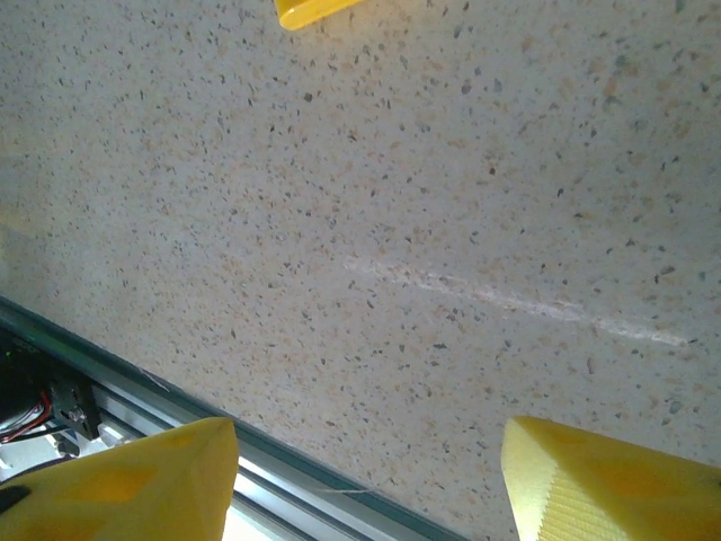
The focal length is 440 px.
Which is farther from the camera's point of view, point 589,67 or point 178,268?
point 178,268

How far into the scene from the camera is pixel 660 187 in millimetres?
122

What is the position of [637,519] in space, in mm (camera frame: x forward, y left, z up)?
(55, -34, -31)

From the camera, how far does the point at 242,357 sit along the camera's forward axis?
9.86 inches

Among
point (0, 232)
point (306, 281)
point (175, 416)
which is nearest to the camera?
point (306, 281)

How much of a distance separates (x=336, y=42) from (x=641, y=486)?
155mm

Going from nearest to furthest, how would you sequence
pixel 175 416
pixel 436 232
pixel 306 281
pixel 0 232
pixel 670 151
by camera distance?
pixel 670 151
pixel 436 232
pixel 306 281
pixel 175 416
pixel 0 232

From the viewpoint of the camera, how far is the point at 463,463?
19.3 cm

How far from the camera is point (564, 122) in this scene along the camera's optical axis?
0.421ft

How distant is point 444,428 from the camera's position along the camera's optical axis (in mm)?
192

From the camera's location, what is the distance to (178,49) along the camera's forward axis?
7.71 inches

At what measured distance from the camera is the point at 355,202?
176 millimetres

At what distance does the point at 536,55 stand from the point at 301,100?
0.287 feet

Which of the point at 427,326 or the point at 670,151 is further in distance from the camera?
the point at 427,326

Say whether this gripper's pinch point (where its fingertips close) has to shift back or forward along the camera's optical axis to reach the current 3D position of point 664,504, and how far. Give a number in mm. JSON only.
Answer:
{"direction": "back", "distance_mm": 35}

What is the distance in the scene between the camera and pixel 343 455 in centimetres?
23.4

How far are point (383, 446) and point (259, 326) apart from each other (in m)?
0.088

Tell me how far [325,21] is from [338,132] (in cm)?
3.8

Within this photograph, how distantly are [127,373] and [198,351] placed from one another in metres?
0.115

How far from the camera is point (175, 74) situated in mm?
203

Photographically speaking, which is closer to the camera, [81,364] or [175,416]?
[175,416]

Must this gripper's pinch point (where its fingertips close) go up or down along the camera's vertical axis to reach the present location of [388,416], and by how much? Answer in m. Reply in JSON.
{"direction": "down", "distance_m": 0.032}

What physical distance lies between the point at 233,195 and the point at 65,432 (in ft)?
1.254

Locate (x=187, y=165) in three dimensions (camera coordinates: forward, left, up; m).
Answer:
(0.219, 0.087, 0.055)

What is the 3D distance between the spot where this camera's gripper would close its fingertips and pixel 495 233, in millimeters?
87

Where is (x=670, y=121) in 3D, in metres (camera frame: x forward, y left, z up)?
(0.115, -0.082, 0.041)

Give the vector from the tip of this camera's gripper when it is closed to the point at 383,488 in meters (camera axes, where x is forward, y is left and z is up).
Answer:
(0.133, -0.010, -0.076)
